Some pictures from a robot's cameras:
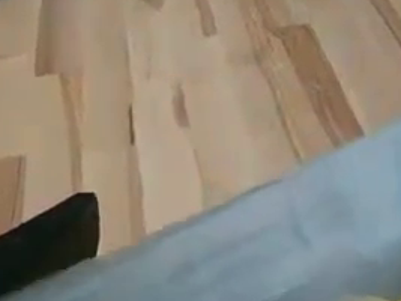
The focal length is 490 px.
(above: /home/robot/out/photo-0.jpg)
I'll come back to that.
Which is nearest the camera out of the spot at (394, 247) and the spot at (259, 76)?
The spot at (394, 247).
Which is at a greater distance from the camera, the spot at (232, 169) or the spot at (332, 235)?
The spot at (232, 169).
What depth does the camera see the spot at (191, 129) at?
39.9 centimeters.
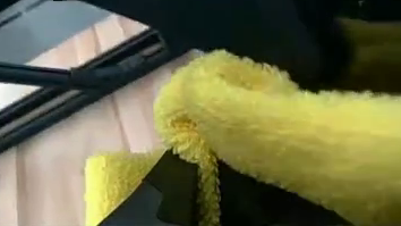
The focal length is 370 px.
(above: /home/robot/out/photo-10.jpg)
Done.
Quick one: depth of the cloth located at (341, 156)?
7.2 centimeters.
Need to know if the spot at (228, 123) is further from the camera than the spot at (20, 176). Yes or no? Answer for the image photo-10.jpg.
No.
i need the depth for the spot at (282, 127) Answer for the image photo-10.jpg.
7.6 centimeters.
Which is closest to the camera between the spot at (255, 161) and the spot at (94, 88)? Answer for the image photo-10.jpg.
The spot at (255, 161).
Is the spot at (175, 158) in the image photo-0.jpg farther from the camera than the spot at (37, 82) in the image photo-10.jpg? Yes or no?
No.
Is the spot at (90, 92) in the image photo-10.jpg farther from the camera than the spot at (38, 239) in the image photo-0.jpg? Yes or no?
Yes.
